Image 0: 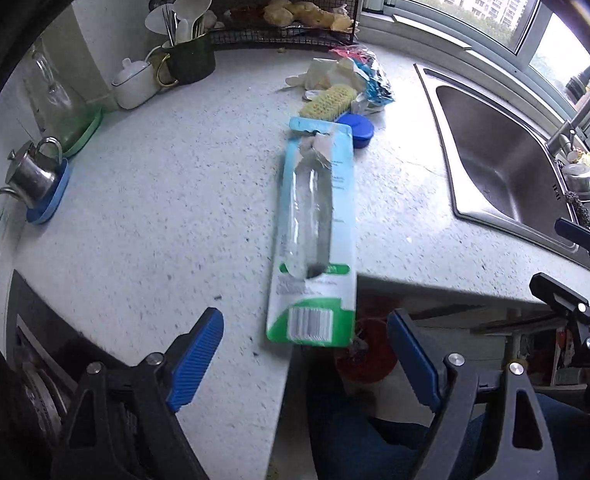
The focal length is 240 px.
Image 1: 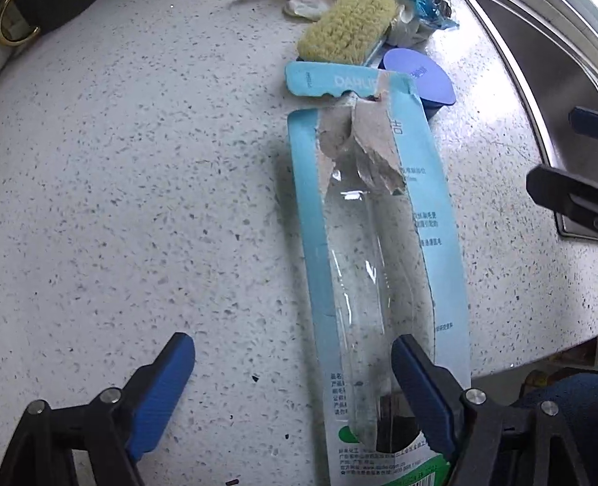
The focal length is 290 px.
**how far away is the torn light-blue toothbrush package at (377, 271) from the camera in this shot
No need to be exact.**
130 mm.

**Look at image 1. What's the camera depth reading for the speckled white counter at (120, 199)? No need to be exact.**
122 mm.

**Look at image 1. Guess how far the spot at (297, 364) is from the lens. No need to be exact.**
118 mm.

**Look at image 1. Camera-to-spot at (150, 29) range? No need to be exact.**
144 mm.

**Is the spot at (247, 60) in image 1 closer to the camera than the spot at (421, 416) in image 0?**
Yes.

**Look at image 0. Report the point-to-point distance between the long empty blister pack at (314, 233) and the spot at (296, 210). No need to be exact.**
29 mm.

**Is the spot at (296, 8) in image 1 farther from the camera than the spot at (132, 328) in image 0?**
No.

